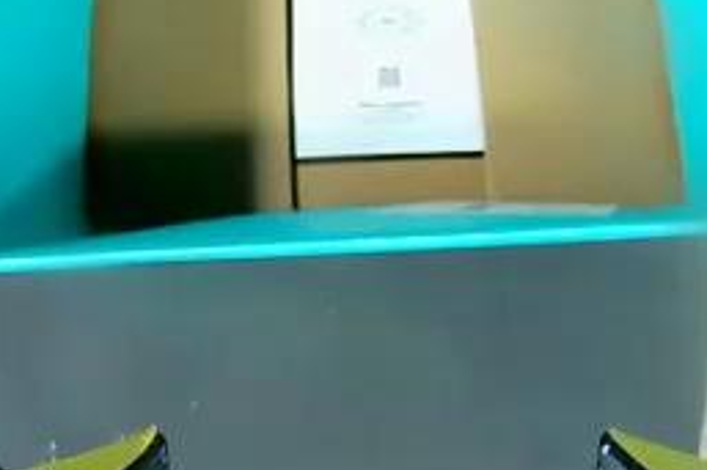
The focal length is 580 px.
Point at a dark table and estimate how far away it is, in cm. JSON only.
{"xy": [331, 386], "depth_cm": 34.9}
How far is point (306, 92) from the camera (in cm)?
34.7
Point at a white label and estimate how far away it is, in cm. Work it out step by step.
Pixel: (389, 42)
Endpoints: (292, 39), (474, 33)
Size in the image = sqrt((474 - 292)^2 + (39 - 33)^2) = 182 px
Actual size: about 11.4 cm
Depth = focal length * actual size / size in the image = 580 * 11.4 / 182 = 36.3 cm
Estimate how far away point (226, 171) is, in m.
0.346
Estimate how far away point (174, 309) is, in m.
0.347
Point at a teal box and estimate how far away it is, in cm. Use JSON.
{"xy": [4, 1], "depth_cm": 23.5}
